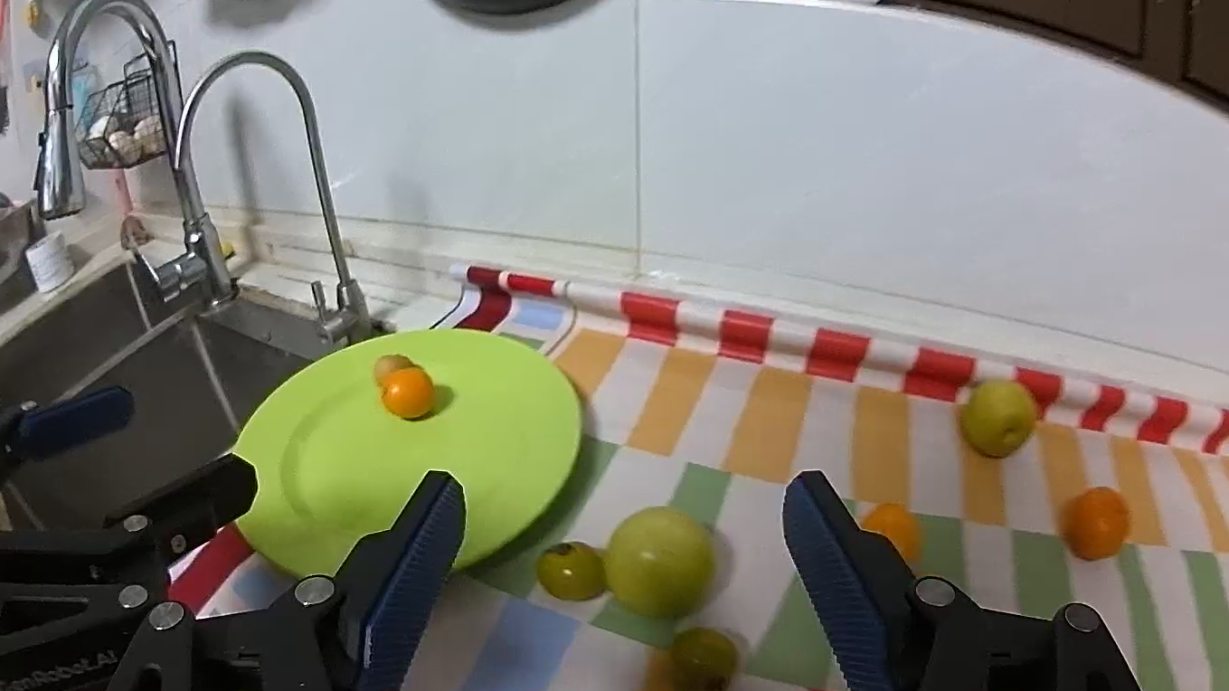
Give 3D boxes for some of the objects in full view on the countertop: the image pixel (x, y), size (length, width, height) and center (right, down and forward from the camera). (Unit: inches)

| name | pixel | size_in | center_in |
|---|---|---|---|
| green round fruit | [660, 562] | [1.7, 1.4, 1.6] | [0.7, 3.9, 8.8] |
| green round fruit | [572, 571] | [1.1, 0.7, 1.0] | [-0.8, 4.1, 9.2] |

